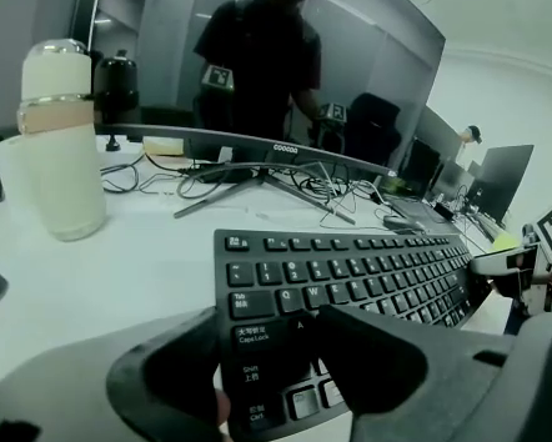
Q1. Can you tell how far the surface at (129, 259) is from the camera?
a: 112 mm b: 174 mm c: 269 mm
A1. b

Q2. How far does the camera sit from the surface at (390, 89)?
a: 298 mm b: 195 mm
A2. a

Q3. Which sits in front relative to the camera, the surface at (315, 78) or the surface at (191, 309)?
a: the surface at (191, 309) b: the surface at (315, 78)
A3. a

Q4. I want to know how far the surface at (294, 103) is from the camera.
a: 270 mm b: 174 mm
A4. a

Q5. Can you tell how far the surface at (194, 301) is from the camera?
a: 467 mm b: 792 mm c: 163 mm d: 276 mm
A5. c

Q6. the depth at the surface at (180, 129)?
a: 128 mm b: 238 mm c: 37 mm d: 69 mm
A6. b

